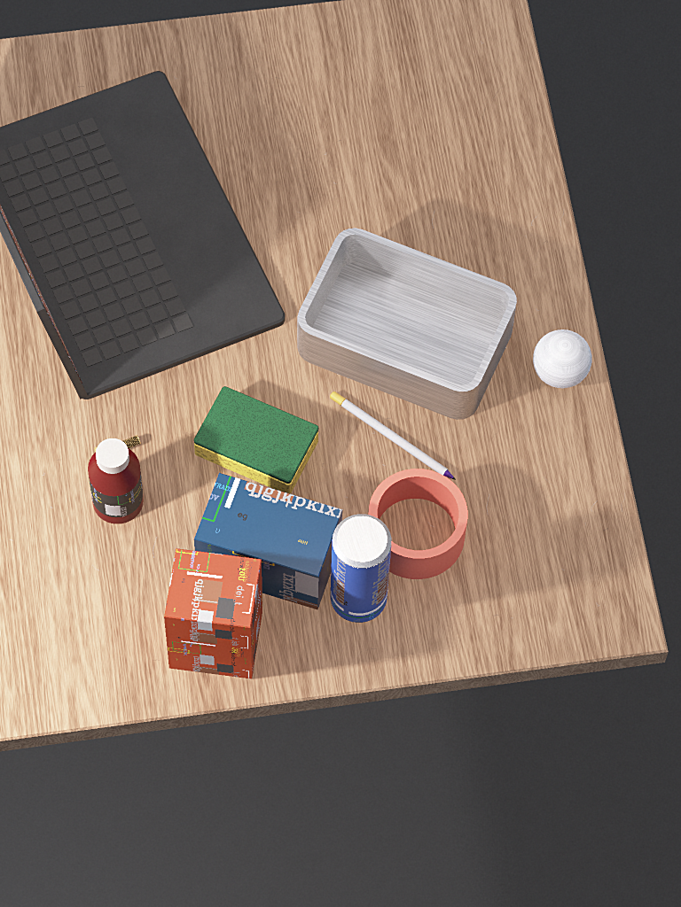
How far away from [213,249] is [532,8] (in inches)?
53.39

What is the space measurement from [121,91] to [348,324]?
0.35 m

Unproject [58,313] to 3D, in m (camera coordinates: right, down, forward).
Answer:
(-0.275, -0.137, 2.771)

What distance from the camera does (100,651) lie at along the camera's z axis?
103.46 inches

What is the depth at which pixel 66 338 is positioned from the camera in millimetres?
2759

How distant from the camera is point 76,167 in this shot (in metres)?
2.85

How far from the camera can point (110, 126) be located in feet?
9.41

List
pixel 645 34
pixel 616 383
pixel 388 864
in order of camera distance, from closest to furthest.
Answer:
pixel 388 864 < pixel 616 383 < pixel 645 34

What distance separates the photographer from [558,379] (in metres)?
2.72

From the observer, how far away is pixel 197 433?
2.69 metres

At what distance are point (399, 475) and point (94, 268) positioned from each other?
383 mm

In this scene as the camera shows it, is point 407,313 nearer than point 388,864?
Yes

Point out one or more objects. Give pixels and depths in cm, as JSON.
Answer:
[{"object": "bin", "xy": [406, 323], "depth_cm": 278.3}]

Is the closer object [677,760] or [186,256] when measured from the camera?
[186,256]

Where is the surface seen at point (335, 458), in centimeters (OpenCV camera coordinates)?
(-0.5, 0.5, 272.0)

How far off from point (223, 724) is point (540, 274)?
958 millimetres

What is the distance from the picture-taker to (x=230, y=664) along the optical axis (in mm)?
2593

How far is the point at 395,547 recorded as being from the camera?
2627mm
